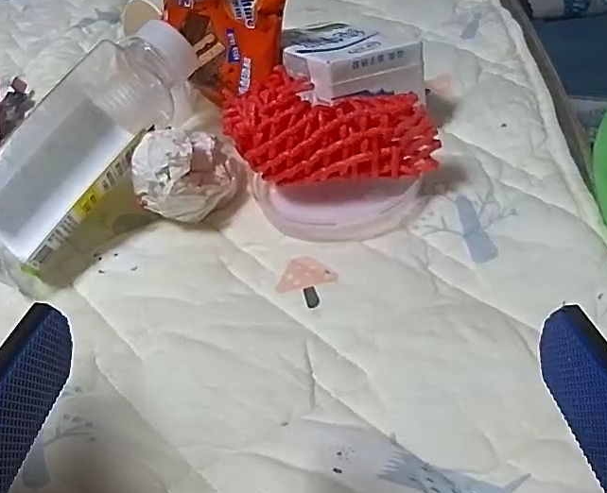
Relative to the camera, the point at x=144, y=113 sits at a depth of 12 in.
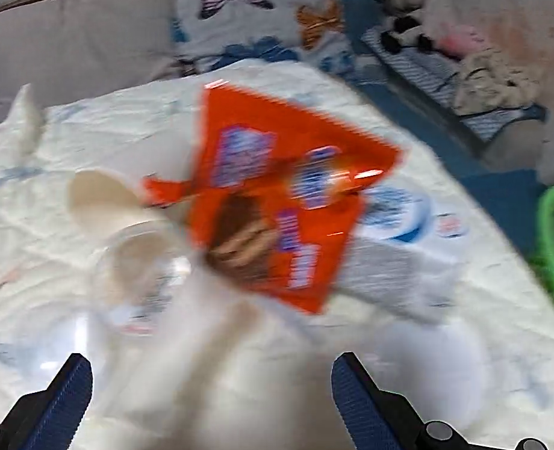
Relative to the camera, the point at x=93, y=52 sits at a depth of 33 in.
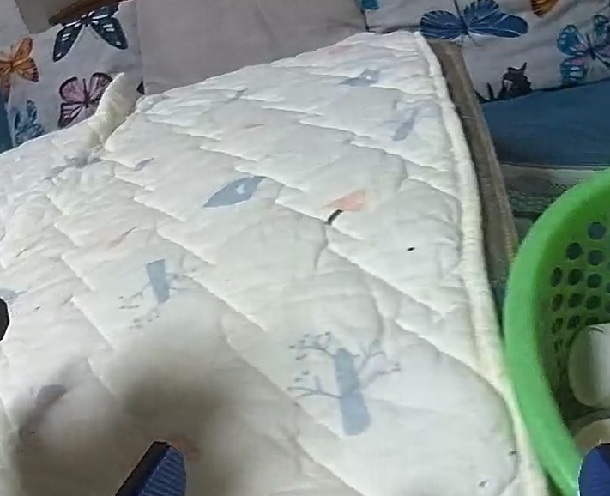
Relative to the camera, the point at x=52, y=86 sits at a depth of 50 in.
